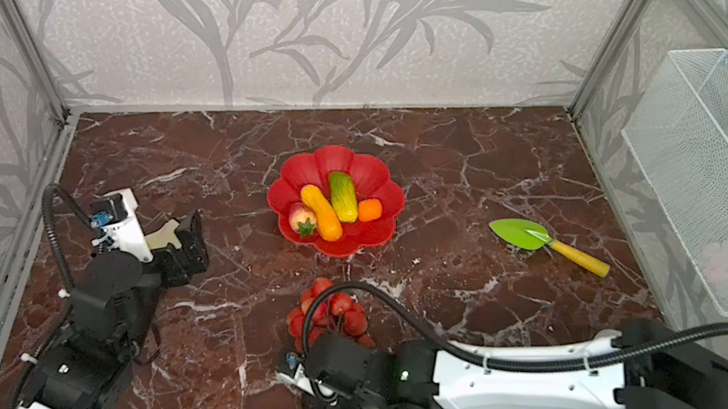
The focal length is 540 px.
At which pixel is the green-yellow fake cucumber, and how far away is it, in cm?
(342, 189), 104.4 cm
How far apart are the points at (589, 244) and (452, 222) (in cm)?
25.4
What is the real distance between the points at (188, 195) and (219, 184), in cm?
6.8
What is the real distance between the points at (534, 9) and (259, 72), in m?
0.58
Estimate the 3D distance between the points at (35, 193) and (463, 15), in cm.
96.3
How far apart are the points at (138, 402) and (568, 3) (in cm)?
106.9
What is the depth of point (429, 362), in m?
0.58
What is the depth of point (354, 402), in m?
0.68
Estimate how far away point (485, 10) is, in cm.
109.5
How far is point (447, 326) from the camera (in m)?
0.92
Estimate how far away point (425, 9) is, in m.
1.09
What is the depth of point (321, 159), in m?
1.10
